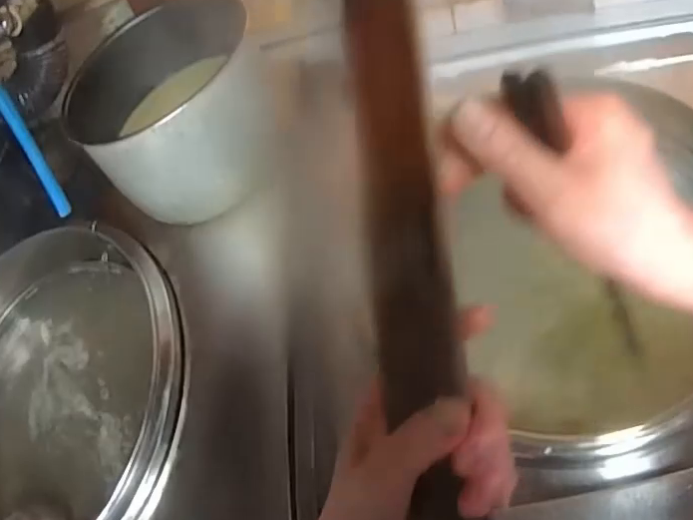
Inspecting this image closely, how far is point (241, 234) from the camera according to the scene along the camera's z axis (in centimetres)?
77.6

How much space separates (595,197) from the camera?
223 mm

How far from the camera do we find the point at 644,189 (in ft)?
0.72

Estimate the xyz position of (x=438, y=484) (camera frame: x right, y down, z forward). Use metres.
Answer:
(0.036, 0.096, 0.249)

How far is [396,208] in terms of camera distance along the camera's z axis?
0.27 m

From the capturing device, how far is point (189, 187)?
73.6cm

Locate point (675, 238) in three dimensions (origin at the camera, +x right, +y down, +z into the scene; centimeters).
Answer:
(12.9, -0.7, 21.9)

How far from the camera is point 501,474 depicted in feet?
0.79

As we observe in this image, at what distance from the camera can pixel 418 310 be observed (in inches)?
10.19

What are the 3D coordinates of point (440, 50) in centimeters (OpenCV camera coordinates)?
(14.2, -32.8, 91.7)

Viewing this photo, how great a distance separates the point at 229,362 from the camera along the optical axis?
2.738 feet

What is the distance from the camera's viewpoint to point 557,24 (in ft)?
2.79
